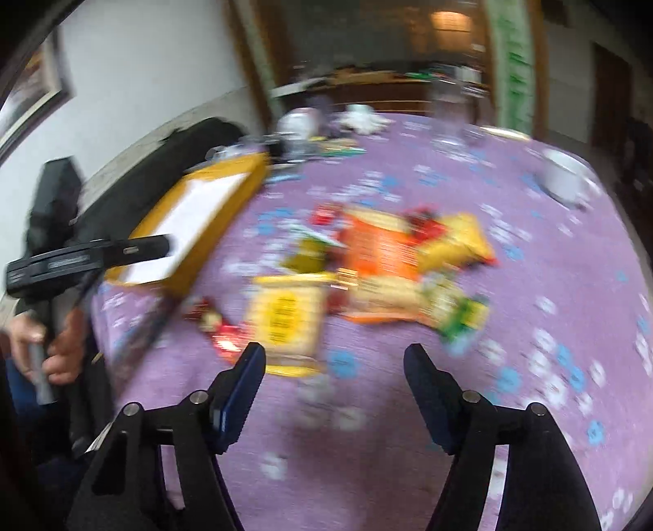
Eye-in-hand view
- farther one between the spot at (309,450) and the spot at (419,168): The spot at (419,168).
- the spot at (471,351) z distance from camera: 17 cm.
- Euclidean distance the spot at (419,168) to the spot at (445,117): 13 cm.
